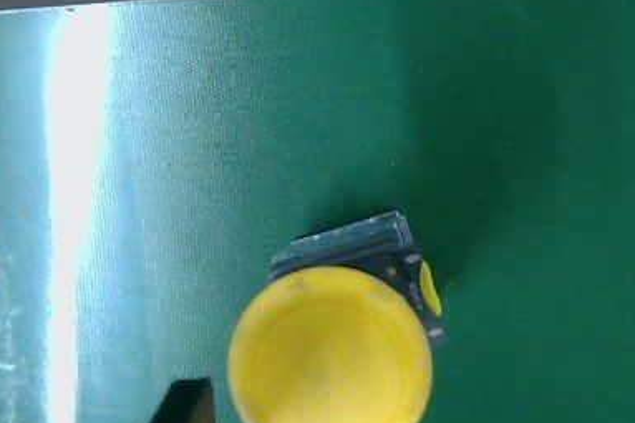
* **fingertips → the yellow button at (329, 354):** 1.0 inches
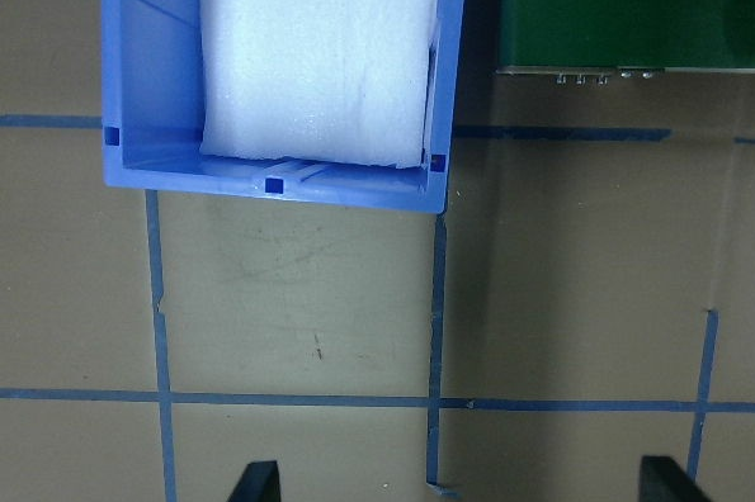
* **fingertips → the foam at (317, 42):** 13.9 inches
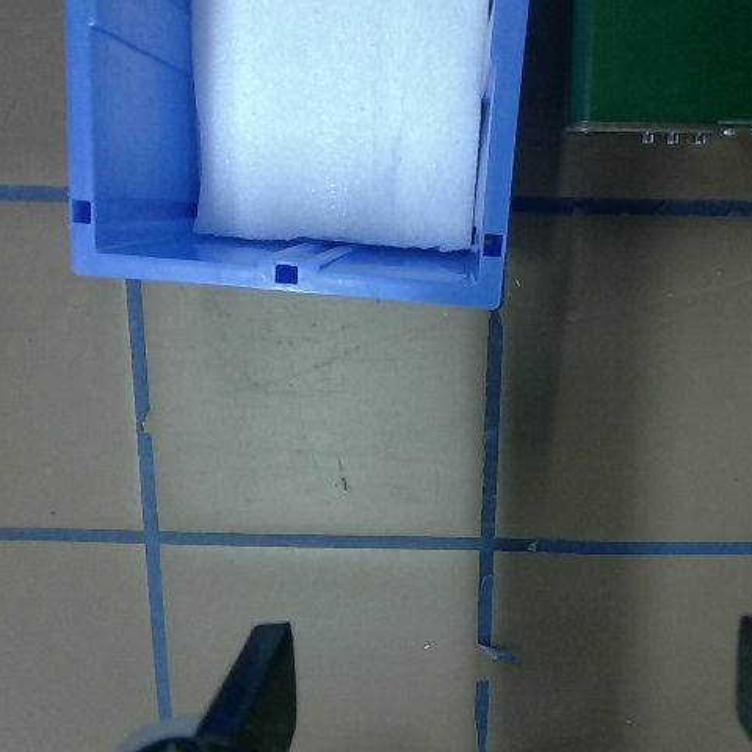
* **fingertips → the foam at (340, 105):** 13.6 inches
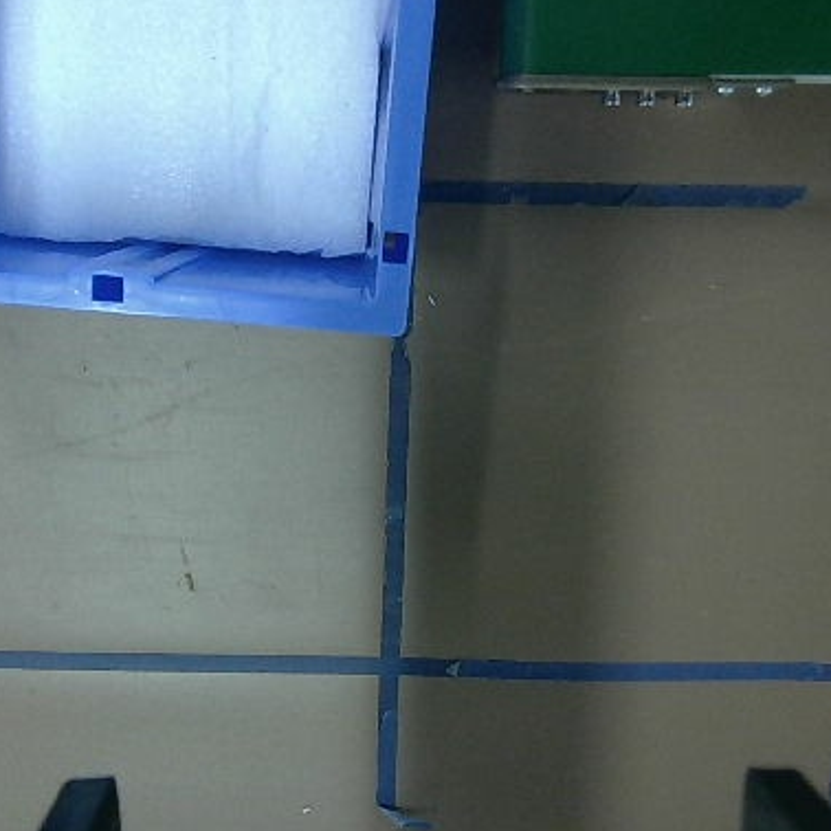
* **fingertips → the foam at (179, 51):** 13.8 inches
